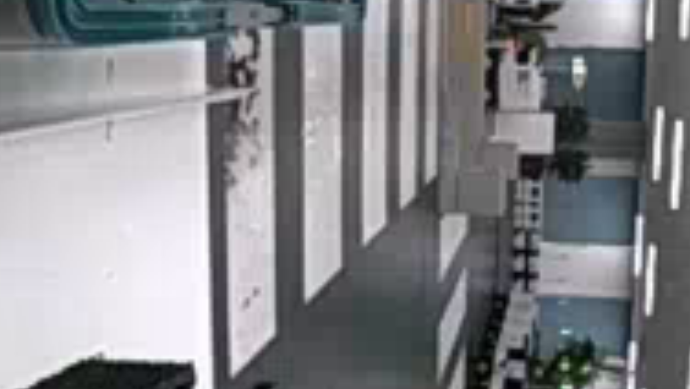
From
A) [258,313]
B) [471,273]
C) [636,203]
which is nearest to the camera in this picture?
[258,313]

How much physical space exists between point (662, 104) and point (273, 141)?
8.916 metres

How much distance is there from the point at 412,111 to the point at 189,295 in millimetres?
4830

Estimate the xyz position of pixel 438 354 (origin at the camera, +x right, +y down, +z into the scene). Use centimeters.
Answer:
(85.4, 142.5, 717.3)

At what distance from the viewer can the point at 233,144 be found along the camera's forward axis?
8.515ft

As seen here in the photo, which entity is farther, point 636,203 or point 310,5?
point 636,203

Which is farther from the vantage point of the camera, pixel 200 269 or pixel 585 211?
pixel 585 211

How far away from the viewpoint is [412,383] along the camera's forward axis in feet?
19.741

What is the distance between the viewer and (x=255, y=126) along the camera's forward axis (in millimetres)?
2758

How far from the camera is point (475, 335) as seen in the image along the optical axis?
10029 millimetres

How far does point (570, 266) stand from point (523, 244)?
2.839 feet

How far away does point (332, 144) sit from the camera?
11.932 feet

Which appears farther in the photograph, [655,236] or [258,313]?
[655,236]

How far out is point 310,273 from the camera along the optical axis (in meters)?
3.437

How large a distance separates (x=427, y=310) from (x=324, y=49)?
11.347 ft

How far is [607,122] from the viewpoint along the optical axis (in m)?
11.778

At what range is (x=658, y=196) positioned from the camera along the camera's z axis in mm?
10630

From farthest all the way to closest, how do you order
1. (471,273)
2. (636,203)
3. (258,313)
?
(636,203) → (471,273) → (258,313)

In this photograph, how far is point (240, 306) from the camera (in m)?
2.742

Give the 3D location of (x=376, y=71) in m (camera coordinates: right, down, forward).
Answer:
(0.181, -0.675, 4.368)

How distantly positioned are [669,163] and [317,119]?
8392 mm

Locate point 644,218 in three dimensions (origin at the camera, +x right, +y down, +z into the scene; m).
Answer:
(4.426, 0.370, 11.312)

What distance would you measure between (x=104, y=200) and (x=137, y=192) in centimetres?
4.0
